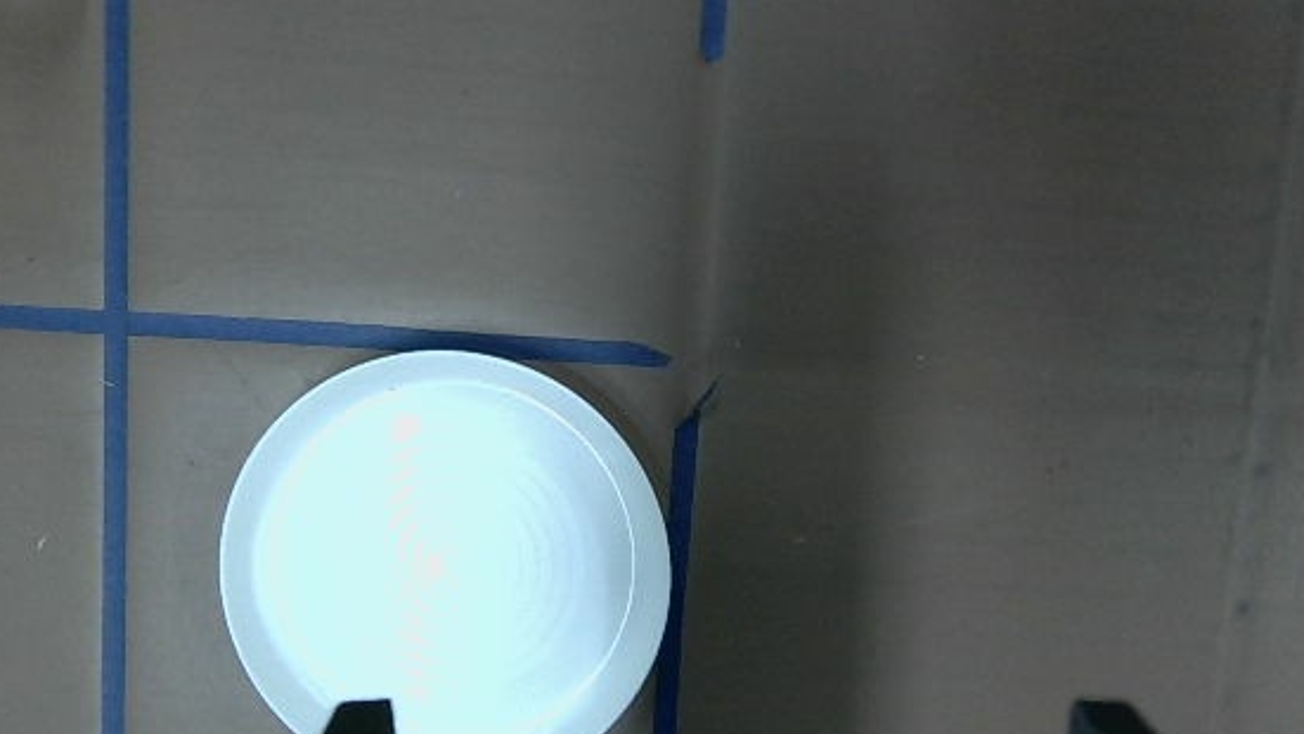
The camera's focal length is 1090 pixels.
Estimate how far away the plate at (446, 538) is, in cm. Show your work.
Physical span ≈ 18.5 cm
Edge pixels: (242, 473), (653, 663)
Span in pixels = √((653 - 242)² + (663 - 473)²) = 453 px
Distance = focal length · physical span / span in pixels = 1090 · 18.5 / 453 = 44.5 cm
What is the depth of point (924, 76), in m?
0.437
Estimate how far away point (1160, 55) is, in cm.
43.5
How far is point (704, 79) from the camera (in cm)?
43.7
